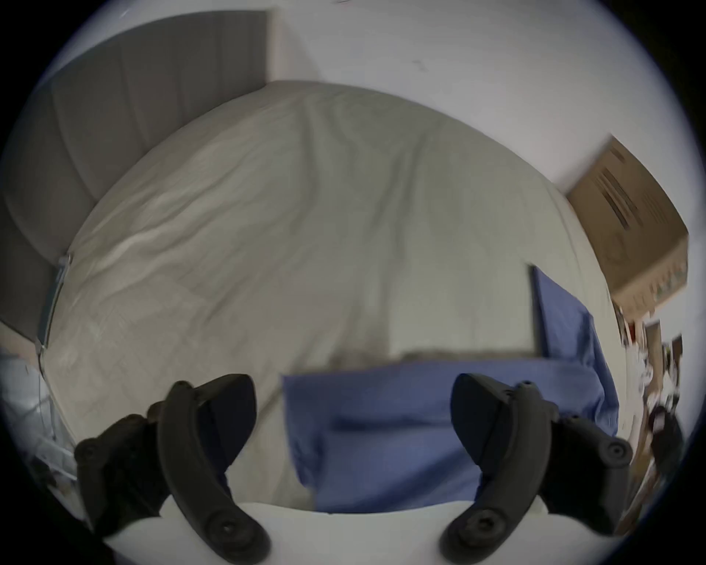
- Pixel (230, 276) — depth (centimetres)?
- About 16.7 centimetres
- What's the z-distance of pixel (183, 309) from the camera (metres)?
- About 0.145 metres
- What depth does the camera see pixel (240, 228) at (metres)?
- About 0.190 metres
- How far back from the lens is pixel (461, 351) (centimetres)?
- About 17.3 centimetres
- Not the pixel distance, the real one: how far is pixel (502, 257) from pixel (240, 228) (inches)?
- About 12.8 inches
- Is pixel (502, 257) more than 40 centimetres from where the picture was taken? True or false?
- False
